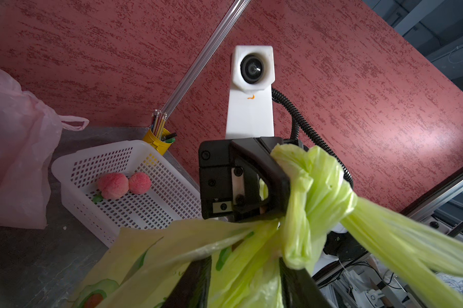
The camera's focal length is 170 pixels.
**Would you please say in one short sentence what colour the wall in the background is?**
The wall is a pinkish red.

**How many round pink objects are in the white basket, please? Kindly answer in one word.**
Two

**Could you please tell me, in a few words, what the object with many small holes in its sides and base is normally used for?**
Holding or storing small items.

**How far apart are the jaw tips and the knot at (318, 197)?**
It's 4.9 cm.

